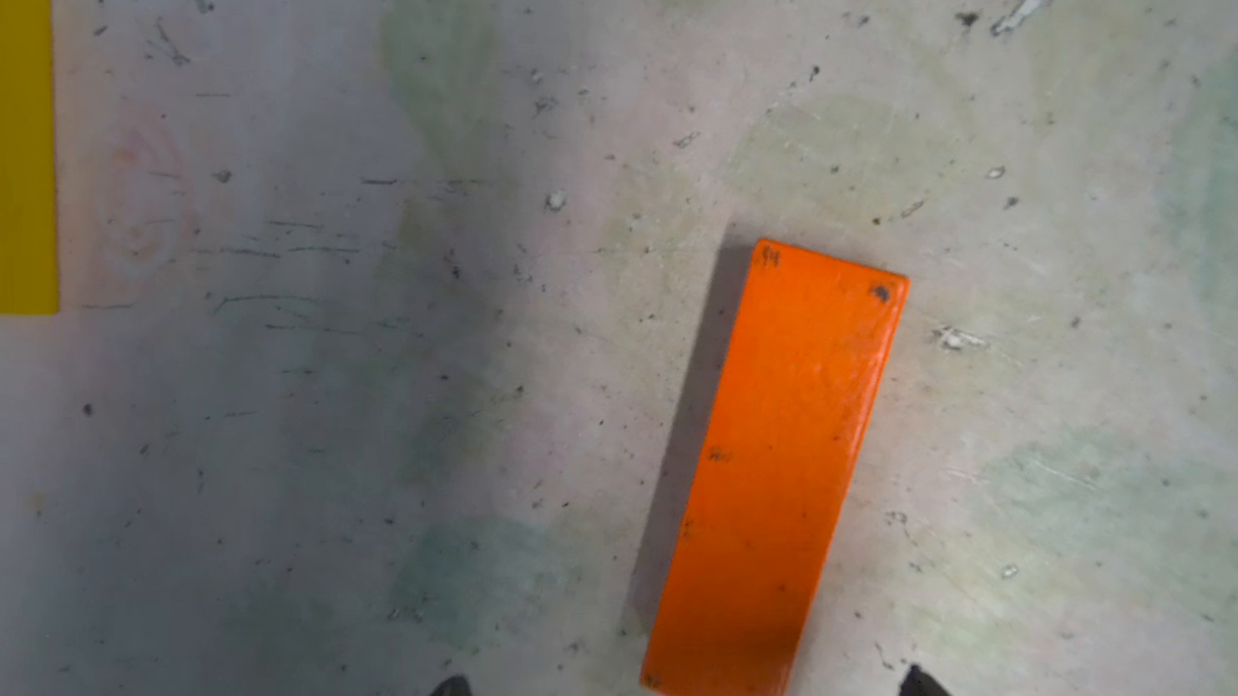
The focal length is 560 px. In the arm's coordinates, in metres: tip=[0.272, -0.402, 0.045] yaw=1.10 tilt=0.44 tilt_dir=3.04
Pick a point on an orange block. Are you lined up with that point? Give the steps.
Orange block: at (817, 315)
Spot straight below the gripper: (698, 636)
Error right in the picture ≈ 0.022 m
Error up in the picture ≈ 0.058 m
Picture right, in the arm's axes = (cos(yaw), sin(yaw)) = (cos(1.10), sin(1.10)) = (0.454, 0.891)
Picture up, in the arm's axes = (-sin(yaw), cos(yaw)) = (-0.891, 0.454)
Move = error right × picture right + error up × picture up = 0.022 × (0.454, 0.891) + 0.058 × (-0.891, 0.454) = (-0.042, 0.046) m
Goal = tip + move = (0.272, -0.402) + (-0.042, 0.046) = (0.230, -0.356) m
Length of the move = √((-0.042)² + 0.046²) = 0.062 m
Lined up (within 0.02 m)? 0.062 ≥ 0.02, so no
